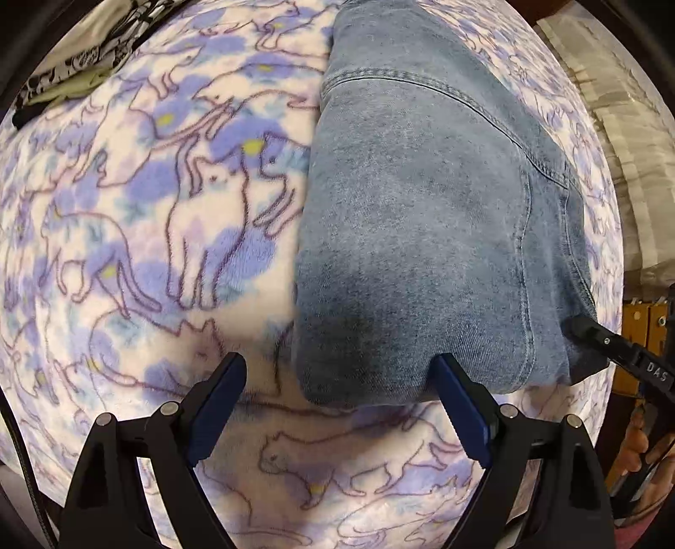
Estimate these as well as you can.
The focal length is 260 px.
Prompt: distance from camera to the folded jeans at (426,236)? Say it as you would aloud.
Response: twelve centimetres

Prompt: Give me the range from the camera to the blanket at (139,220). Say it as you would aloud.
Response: eleven centimetres

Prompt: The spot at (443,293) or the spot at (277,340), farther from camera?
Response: the spot at (277,340)

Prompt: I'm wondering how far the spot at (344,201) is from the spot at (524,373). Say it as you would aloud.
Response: fourteen centimetres

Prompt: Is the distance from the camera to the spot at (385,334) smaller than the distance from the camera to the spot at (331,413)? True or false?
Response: true

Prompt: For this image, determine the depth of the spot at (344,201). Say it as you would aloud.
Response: twelve centimetres

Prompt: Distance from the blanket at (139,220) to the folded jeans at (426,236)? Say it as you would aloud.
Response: fifteen centimetres

